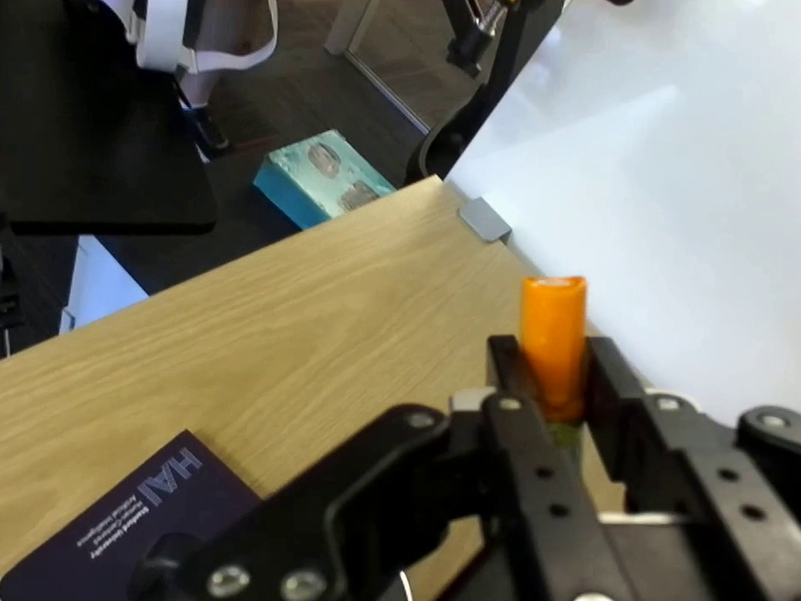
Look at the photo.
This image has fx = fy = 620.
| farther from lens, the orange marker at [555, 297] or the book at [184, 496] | the book |
